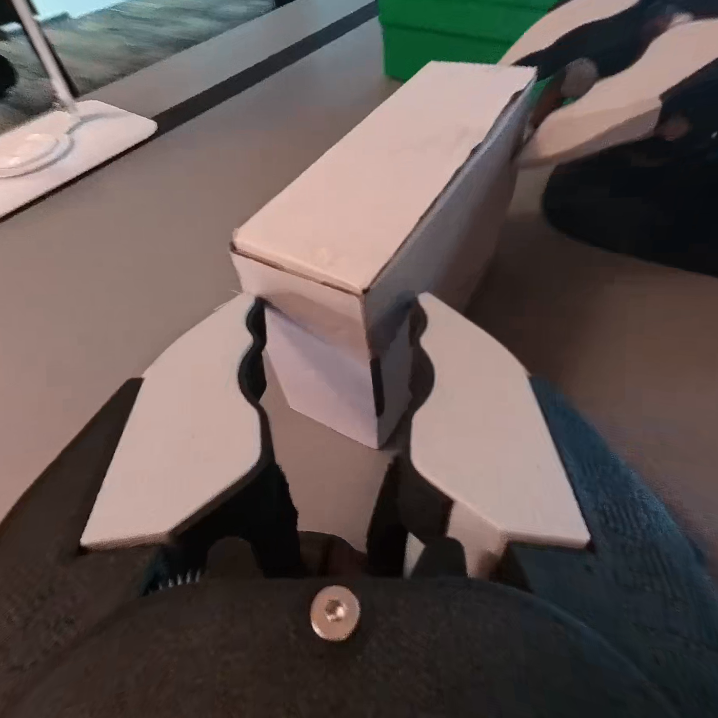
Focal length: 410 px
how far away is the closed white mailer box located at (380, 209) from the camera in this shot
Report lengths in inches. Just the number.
5.0

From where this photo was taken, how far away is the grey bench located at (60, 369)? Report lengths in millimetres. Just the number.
235

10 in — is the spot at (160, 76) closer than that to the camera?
nope

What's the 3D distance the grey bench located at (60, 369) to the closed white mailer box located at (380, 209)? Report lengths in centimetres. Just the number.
21.9

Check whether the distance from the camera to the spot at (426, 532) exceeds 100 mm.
nope

